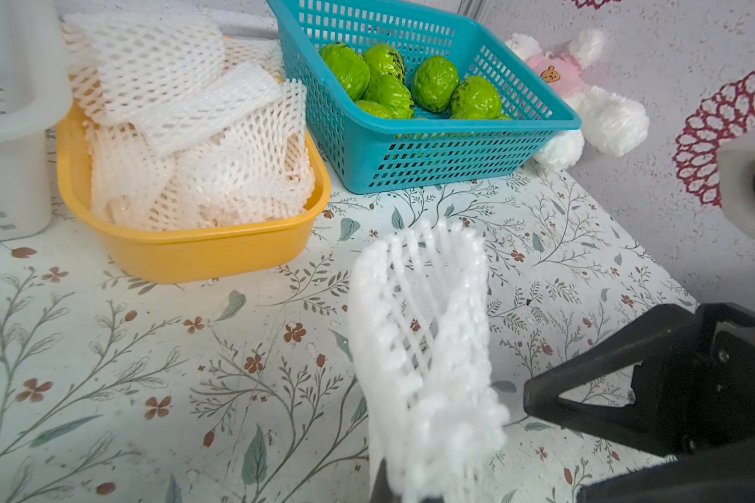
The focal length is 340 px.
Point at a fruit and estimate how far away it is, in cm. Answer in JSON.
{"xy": [435, 79], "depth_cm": 49.1}
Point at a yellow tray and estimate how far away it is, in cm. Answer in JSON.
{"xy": [179, 256], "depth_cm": 22.4}
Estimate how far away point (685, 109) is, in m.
0.495
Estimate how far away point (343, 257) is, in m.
0.318
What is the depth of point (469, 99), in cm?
47.7
